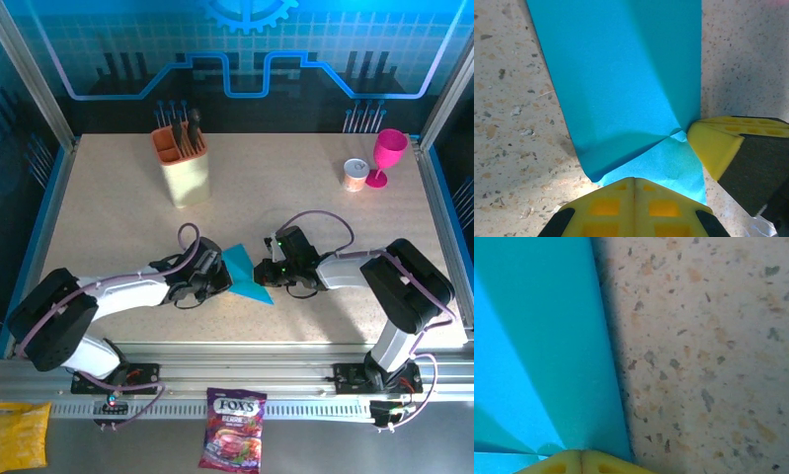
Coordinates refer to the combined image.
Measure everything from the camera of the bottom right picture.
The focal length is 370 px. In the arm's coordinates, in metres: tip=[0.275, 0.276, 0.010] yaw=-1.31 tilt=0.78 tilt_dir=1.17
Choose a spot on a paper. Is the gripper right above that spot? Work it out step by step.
Paper: pixel (502, 311)
Going straight down, the gripper lands at: (589, 466)
Error right in the image: about -0.031 m
Error up in the image: about 0.041 m
Image right, in the arm's axes = (cos(yaw), sin(yaw)) = (cos(-1.31), sin(-1.31)) = (0.258, -0.966)
Image up, in the arm's axes = (-sin(yaw), cos(yaw)) = (0.966, 0.258)
Move = error right * image right + error up * image up = -0.031 * (0.258, -0.966) + 0.041 * (0.966, 0.258) = (0.032, 0.041) m
Goal = tip + move = (0.275, 0.276) + (0.032, 0.041) = (0.307, 0.317) m
Length of the move = sqrt(0.032^2 + 0.041^2) = 0.052 m
Lined up (within 0.02 m)? 0.052 >= 0.02, so no
